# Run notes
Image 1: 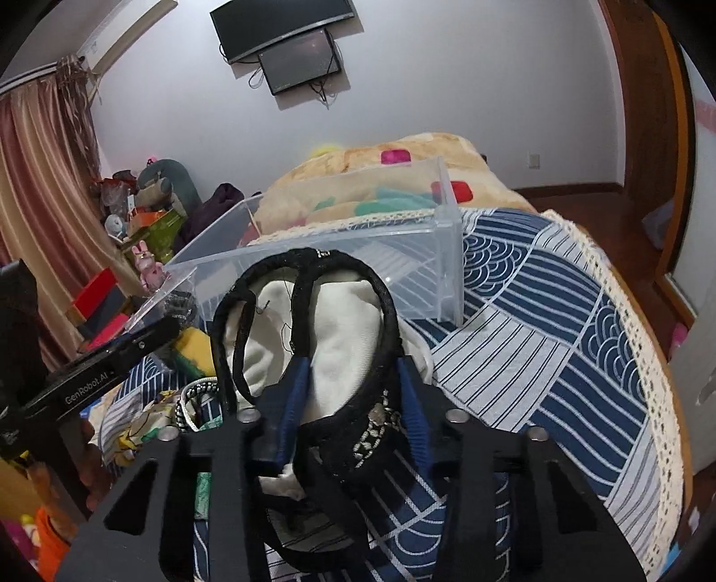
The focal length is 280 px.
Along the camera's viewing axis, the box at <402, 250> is 15 cm out.
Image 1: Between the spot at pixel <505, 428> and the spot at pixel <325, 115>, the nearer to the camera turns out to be the spot at pixel <505, 428>.
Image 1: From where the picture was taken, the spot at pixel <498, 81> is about 103 cm away.
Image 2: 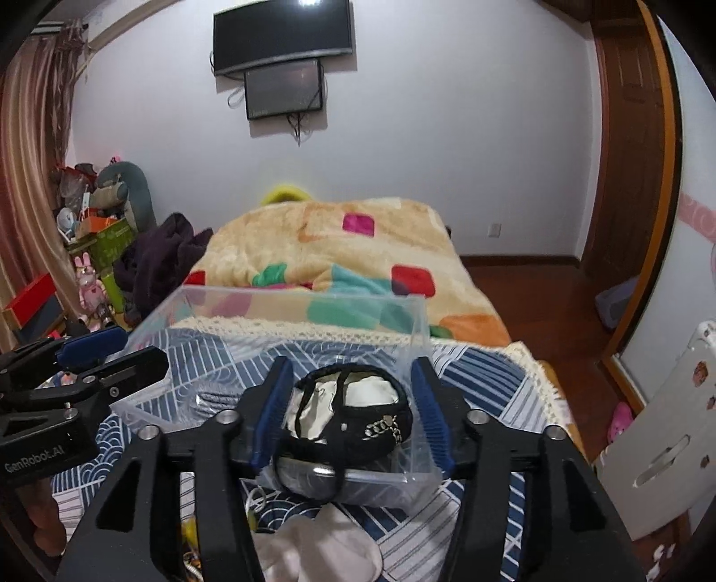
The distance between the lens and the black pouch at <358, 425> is 14 cm.
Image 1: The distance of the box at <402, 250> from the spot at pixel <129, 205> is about 200 cm.
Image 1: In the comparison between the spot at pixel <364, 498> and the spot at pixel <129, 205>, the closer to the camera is the spot at pixel <364, 498>.
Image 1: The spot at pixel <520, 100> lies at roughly 107 cm from the camera.
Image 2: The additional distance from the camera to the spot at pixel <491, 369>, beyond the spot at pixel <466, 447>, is 17 cm.
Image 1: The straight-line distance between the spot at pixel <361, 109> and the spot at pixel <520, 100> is 96 cm.
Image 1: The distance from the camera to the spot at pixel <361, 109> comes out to 126 cm.
